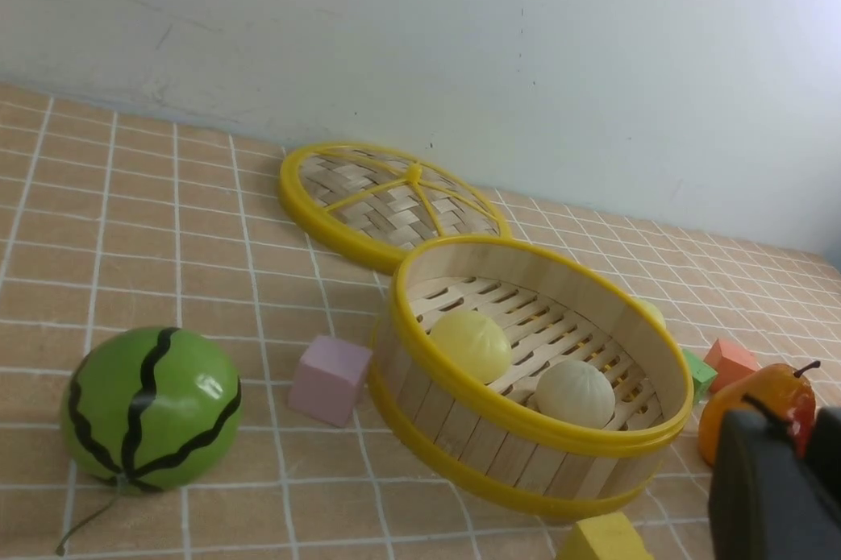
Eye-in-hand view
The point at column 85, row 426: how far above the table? Its height is 0.048 m.
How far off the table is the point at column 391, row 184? It's 0.036 m up.
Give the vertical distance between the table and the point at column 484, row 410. Its height is 0.054 m.
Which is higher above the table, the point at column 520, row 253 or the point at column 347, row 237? The point at column 520, row 253 is higher.
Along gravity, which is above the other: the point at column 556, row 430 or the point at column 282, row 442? It's the point at column 556, row 430.
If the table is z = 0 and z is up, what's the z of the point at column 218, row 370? It's 0.065 m up.
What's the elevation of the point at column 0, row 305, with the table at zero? Its height is 0.000 m.
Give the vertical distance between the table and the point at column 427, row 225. Its height is 0.028 m.
